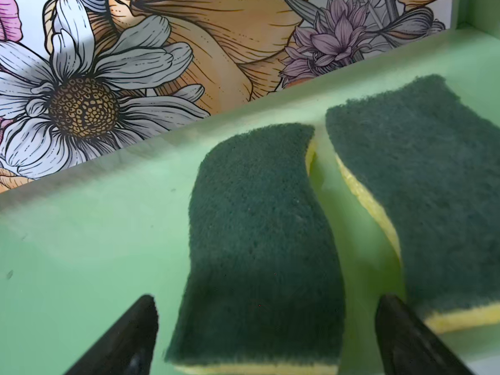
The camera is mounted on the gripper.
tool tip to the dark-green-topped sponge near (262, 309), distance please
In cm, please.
Approximately 0.7 centimetres.
